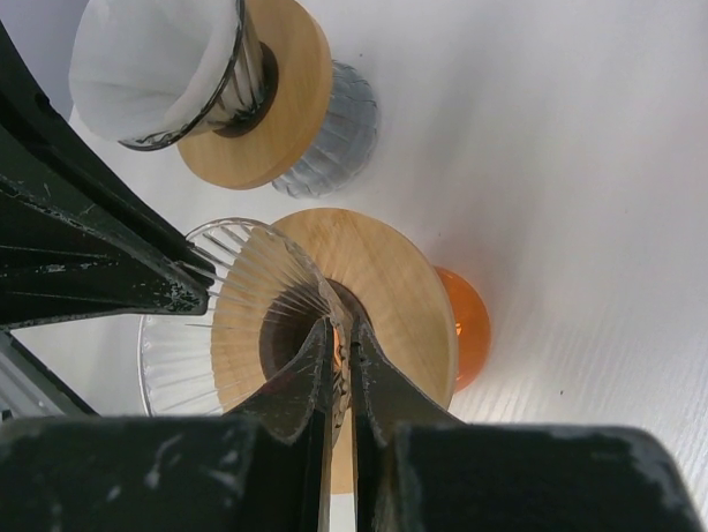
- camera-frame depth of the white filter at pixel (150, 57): 24.7 cm
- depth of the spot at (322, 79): 24.7 cm
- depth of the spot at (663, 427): 24.1 cm
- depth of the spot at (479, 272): 29.8 cm
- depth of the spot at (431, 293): 17.0 cm
